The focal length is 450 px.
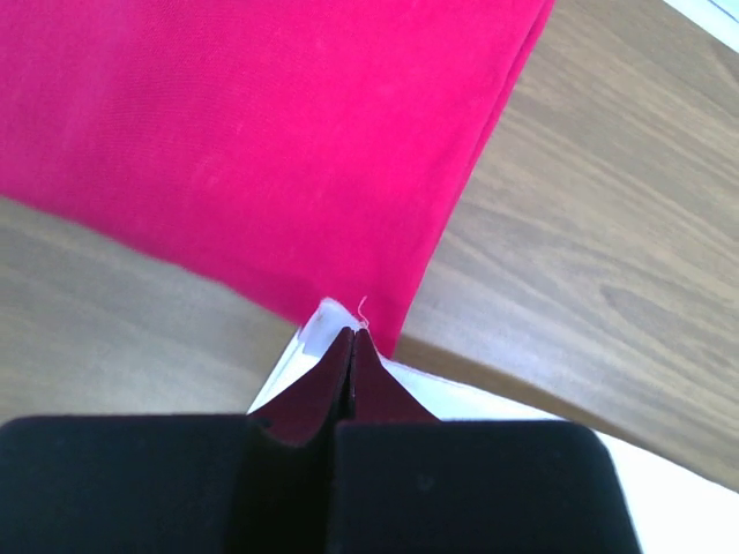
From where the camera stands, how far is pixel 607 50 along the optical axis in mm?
218

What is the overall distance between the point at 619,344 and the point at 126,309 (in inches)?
9.39

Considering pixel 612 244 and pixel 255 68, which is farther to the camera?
pixel 612 244

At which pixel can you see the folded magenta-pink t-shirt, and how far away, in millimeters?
(255,139), 177 millimeters

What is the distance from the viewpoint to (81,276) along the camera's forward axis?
19.3cm

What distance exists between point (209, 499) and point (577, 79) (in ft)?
0.803

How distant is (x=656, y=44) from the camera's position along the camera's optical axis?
0.222m

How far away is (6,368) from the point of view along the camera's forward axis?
19.2cm

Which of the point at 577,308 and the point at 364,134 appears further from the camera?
the point at 577,308

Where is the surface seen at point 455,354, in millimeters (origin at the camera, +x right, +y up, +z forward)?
(40, -35, 219)

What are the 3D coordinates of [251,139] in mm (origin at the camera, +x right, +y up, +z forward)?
(-48, 56, 177)

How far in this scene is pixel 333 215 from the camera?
0.608ft

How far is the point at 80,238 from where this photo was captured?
0.192m

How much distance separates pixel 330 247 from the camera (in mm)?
185

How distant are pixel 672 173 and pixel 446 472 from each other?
25.6 centimetres

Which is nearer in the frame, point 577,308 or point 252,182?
point 252,182

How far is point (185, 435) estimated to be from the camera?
0.107 ft

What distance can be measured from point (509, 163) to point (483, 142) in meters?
0.019
